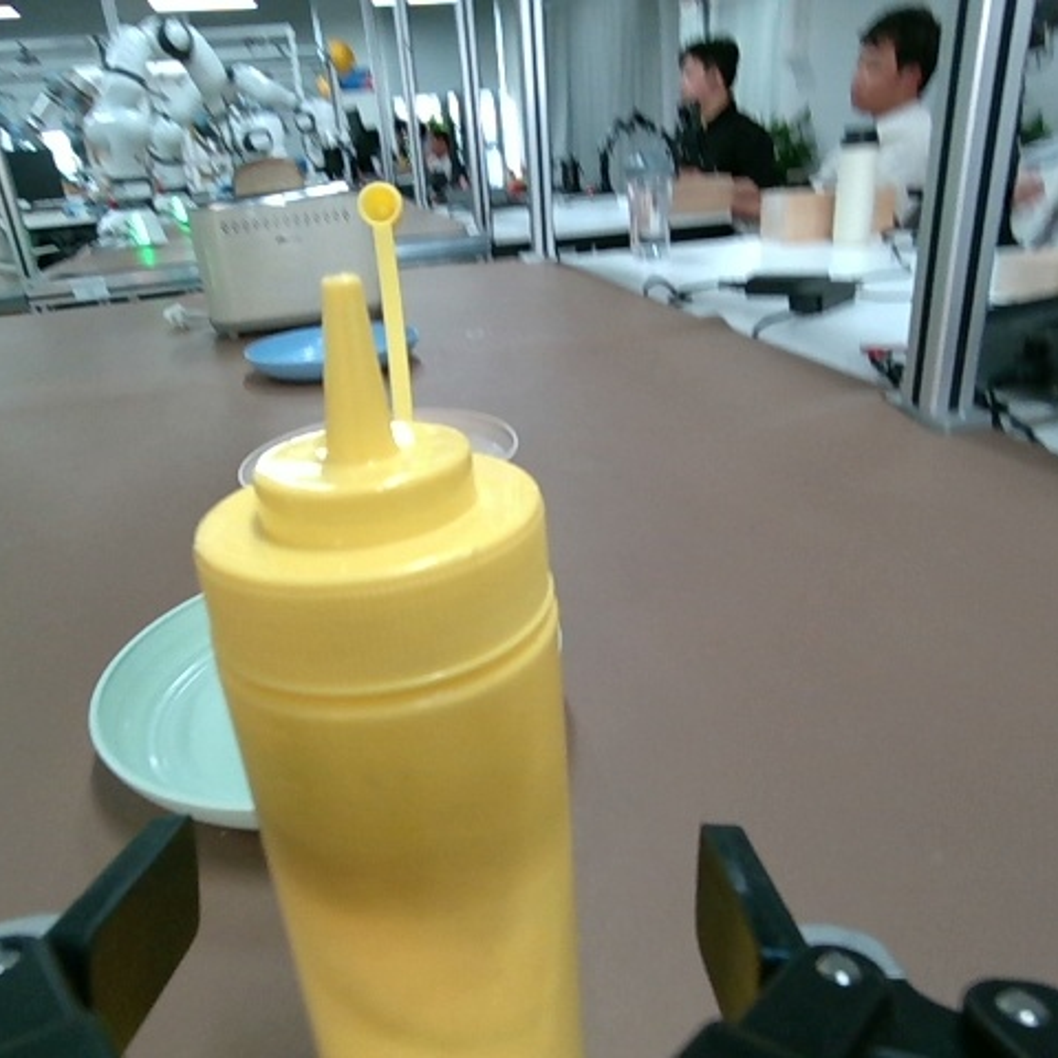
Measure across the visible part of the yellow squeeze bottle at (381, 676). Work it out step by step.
Real size ≈ 5.6 cm
Edges: (228, 697), (558, 652)
Apparent size = √((558 − 228)² + (697 − 652)²) = 333 px
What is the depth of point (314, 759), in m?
0.135
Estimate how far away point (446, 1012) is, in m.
0.160
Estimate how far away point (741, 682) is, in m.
0.373
